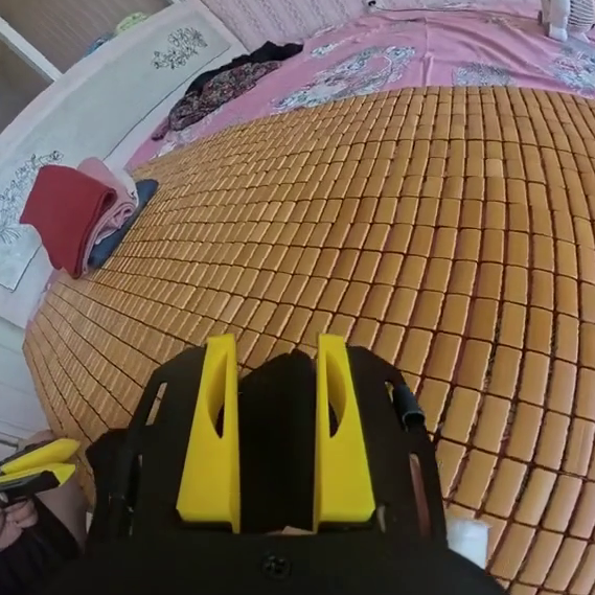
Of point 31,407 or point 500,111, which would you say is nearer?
point 500,111

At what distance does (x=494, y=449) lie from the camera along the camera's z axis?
0.465 feet

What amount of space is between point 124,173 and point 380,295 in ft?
2.387

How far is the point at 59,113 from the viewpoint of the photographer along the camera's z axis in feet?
2.432

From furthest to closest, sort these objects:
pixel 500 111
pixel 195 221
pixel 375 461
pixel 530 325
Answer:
pixel 195 221
pixel 500 111
pixel 530 325
pixel 375 461

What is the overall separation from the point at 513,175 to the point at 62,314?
2.892 ft

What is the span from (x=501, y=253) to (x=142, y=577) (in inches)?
10.93

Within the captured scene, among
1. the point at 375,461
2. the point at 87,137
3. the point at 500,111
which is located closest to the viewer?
the point at 375,461

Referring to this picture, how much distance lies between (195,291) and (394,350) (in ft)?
0.839

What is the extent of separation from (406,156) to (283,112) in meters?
0.367

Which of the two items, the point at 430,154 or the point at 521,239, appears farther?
the point at 430,154

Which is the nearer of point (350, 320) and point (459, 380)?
point (459, 380)

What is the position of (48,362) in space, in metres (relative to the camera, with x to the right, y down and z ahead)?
(-0.549, 0.127, 0.491)

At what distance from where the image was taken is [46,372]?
1.549 feet

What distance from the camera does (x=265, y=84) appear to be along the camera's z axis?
76.4cm

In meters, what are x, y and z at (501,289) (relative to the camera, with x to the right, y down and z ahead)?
(0.156, -0.011, 0.196)

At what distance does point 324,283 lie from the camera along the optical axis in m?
0.275

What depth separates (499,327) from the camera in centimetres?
18.1

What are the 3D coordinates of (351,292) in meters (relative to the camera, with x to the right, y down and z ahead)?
(0.048, -0.005, 0.255)

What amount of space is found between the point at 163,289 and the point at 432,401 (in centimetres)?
36.3

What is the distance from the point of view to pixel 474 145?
283mm

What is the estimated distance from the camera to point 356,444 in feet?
0.223

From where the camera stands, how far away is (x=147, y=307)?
38.2cm
